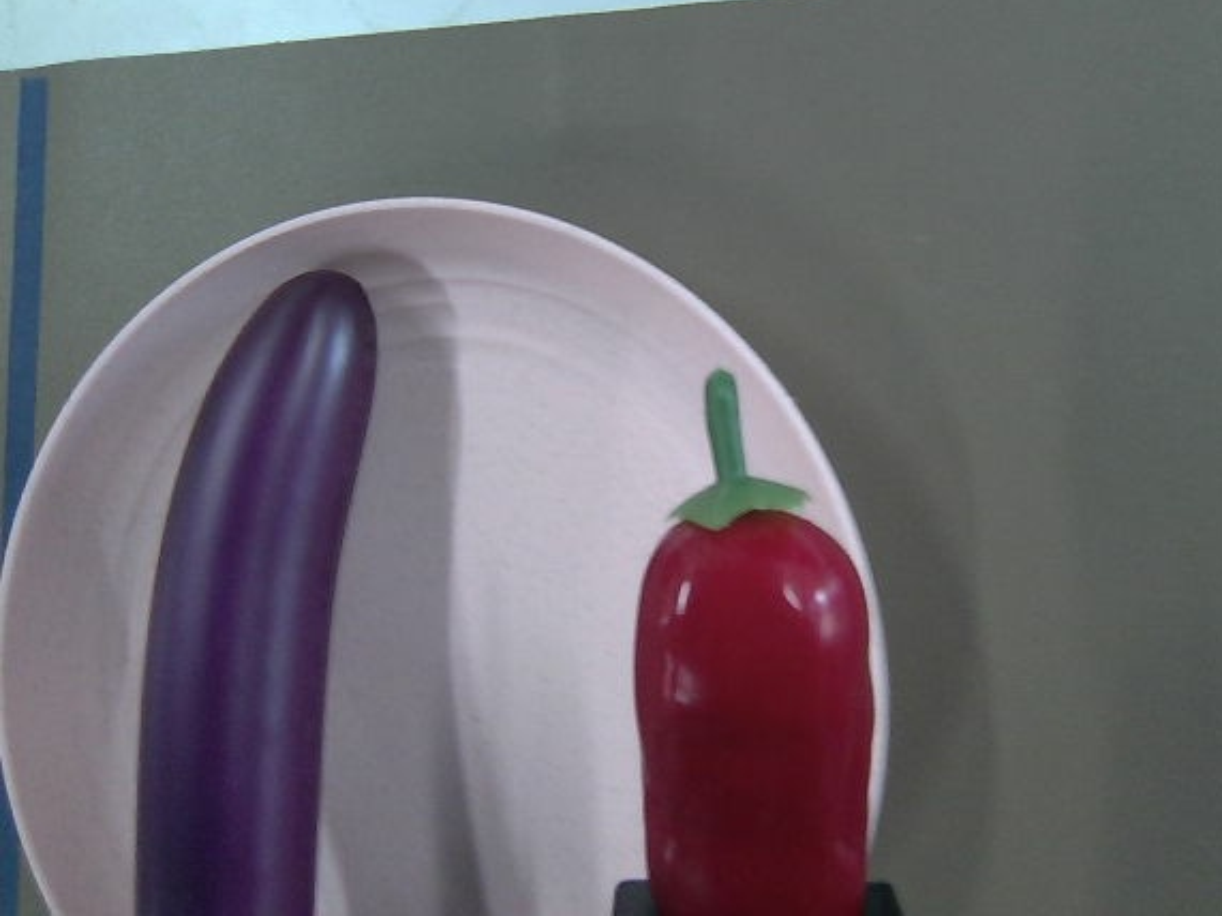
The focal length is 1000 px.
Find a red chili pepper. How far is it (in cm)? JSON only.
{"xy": [756, 711], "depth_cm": 12.2}
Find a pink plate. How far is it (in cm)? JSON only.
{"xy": [512, 426], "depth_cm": 28.4}
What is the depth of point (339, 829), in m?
0.284
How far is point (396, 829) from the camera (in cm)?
28.1
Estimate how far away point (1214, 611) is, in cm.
25.3
